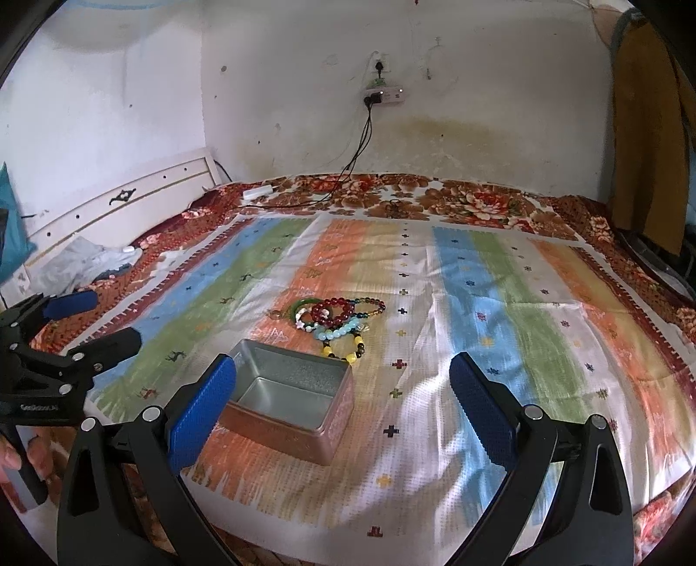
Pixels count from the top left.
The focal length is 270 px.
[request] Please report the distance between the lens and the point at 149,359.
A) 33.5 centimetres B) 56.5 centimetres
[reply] A
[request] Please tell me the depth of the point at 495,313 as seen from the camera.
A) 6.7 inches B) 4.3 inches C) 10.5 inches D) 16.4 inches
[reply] D
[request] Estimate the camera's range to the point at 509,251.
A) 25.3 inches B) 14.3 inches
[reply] A
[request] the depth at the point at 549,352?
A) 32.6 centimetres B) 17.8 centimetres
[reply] A
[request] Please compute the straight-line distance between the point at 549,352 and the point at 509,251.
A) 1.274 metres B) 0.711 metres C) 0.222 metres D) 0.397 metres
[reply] D
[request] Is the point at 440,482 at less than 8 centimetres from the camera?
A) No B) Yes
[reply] A
